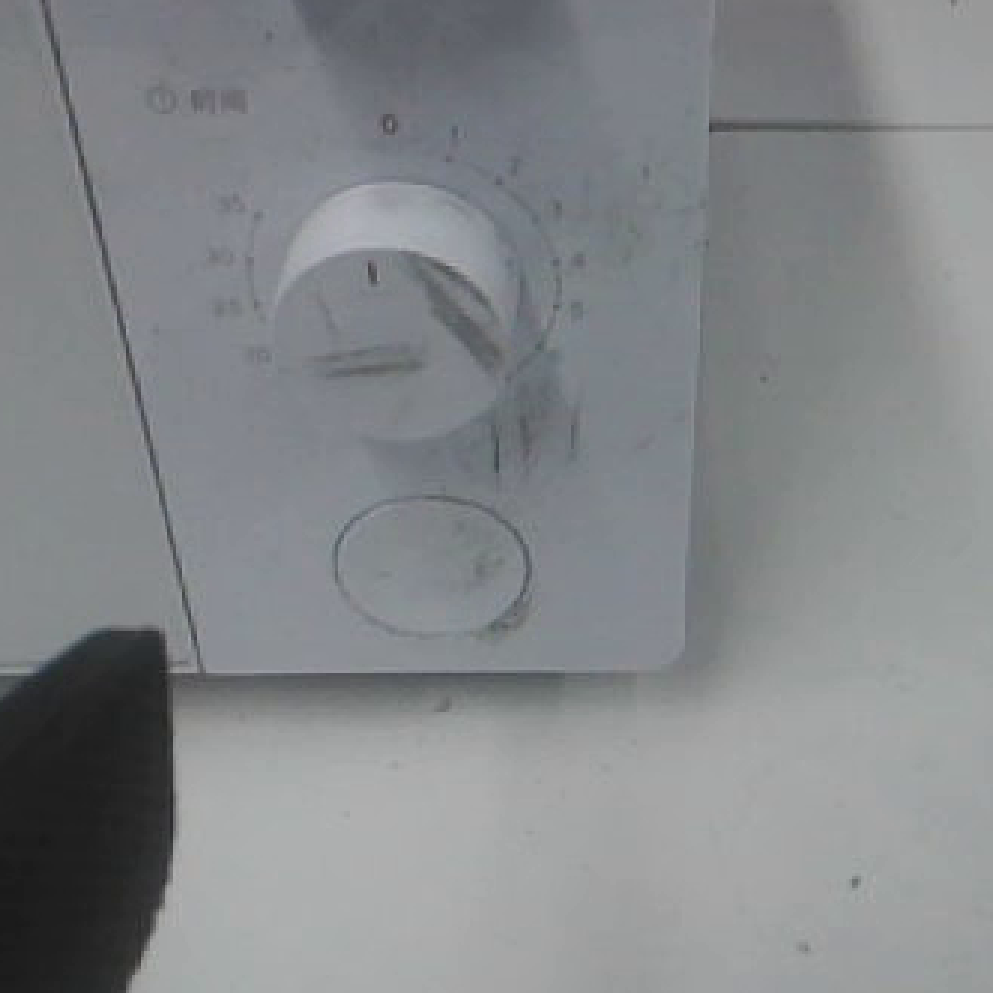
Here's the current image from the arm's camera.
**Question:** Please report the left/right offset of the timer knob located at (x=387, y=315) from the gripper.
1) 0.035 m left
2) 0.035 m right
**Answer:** 1)

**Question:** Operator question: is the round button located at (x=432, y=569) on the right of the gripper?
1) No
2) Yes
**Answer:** 1)

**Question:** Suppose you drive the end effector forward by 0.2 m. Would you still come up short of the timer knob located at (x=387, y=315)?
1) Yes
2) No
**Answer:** 2)

